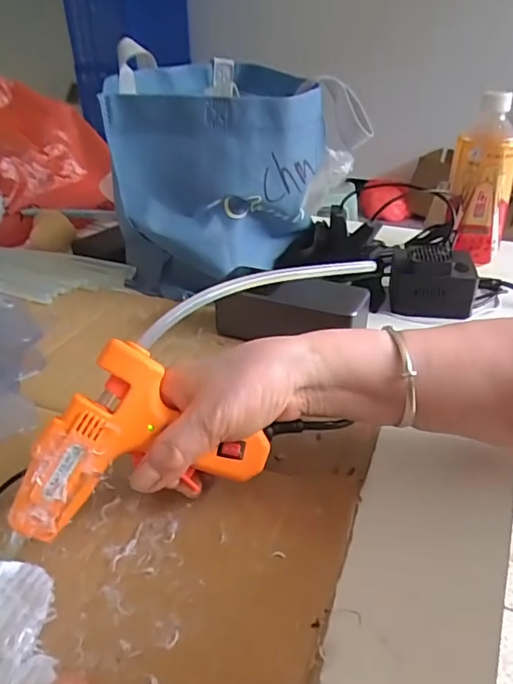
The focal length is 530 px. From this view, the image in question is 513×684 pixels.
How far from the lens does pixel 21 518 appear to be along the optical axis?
0.898 feet

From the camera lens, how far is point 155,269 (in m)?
0.585

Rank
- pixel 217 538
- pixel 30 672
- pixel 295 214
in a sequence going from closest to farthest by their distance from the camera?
pixel 30 672 < pixel 217 538 < pixel 295 214

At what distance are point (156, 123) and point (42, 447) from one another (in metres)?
0.304

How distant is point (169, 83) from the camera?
0.572 metres

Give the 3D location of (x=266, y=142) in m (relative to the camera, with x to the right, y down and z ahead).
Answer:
(0.009, -0.179, 0.472)

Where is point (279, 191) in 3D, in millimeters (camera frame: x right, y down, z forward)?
(22, -145, 509)

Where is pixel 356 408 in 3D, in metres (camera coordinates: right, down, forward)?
(0.060, 0.040, 0.320)

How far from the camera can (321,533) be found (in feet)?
0.993

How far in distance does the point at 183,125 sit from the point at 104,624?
382 mm

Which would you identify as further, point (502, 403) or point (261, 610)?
point (502, 403)

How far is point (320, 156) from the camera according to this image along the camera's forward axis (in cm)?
52.5

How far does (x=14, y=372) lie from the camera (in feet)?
1.463

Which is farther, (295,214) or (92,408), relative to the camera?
(295,214)

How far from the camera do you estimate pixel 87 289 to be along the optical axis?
584mm

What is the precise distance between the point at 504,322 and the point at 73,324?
38.1 cm

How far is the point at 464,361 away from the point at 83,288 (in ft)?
1.382

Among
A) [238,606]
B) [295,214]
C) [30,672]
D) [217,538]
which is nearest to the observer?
[30,672]

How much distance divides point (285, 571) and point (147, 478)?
0.089m

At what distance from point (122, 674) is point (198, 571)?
5.9 centimetres

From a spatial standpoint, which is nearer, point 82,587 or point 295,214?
point 82,587

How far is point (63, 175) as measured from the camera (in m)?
0.897

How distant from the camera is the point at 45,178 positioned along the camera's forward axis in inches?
34.16
